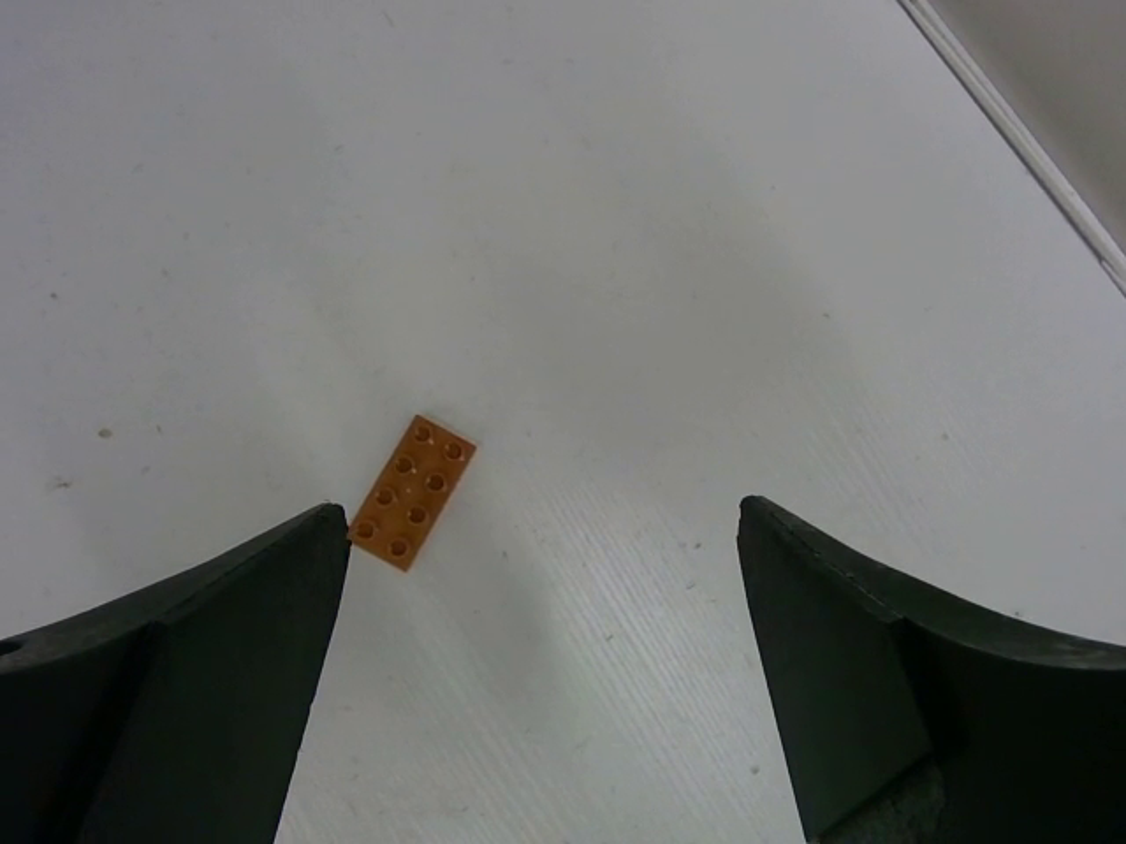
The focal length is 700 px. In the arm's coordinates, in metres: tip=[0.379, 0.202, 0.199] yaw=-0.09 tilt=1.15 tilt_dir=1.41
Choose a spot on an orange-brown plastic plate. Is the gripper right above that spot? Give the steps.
Orange-brown plastic plate: pixel (396, 517)
Spot straight below the gripper: (500, 570)
Gap right in the image ≈ -0.046 m
Gap up in the image ≈ 0.022 m
Image right, in the arm's axes = (cos(yaw), sin(yaw)) = (cos(-0.09), sin(-0.09)) = (0.996, -0.090)
Image up, in the arm's axes = (-sin(yaw), cos(yaw)) = (0.090, 0.996)
Move = gap right * image right + gap up * image up = -0.046 * (0.996, -0.090) + 0.022 * (0.090, 0.996) = (-0.044, 0.026) m
Target = tip + move = (0.379, 0.202) + (-0.044, 0.026) = (0.335, 0.228) m
Distance to move = sqrt((-0.044)^2 + 0.026^2) = 0.051 m
Lined up (within 0.02 m)? 0.051 >= 0.02, so no
